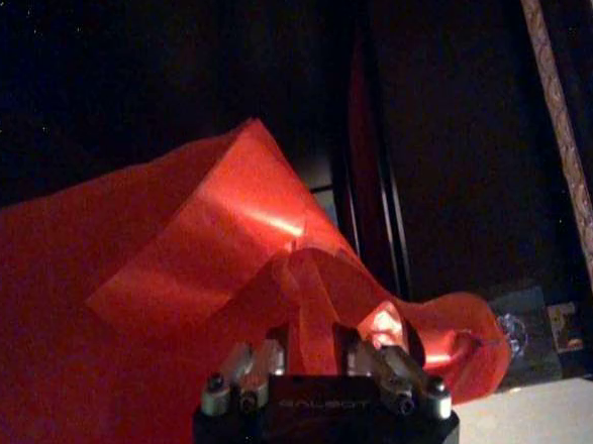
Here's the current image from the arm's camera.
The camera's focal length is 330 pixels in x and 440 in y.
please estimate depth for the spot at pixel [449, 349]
Approx. 0.216 metres.
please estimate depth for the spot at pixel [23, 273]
Approx. 0.238 metres.
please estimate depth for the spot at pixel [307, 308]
Approx. 0.201 metres.
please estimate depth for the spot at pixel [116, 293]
Approx. 0.204 metres.
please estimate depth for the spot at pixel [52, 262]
Approx. 0.239 metres.
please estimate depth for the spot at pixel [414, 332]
Approx. 0.210 metres.
